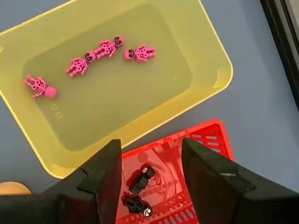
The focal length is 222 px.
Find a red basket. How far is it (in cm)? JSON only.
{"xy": [168, 180], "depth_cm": 25.9}
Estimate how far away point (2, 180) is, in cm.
23.1
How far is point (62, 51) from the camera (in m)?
0.234
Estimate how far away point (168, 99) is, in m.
0.254
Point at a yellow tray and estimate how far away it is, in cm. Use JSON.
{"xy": [205, 43], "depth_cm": 21.3}
